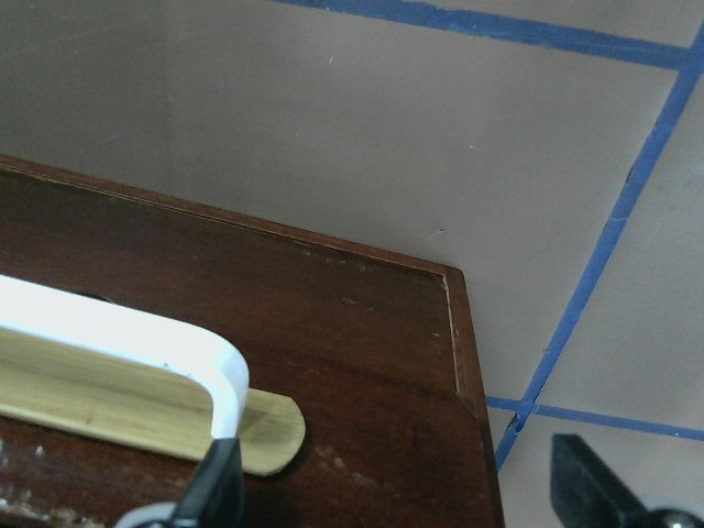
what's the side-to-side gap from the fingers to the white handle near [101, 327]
It comes to 8.1 cm to the left.
